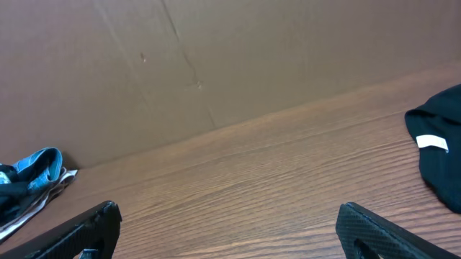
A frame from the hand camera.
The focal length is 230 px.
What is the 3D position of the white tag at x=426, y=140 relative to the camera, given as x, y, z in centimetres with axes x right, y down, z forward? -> [29.5, 1.8, 34.4]
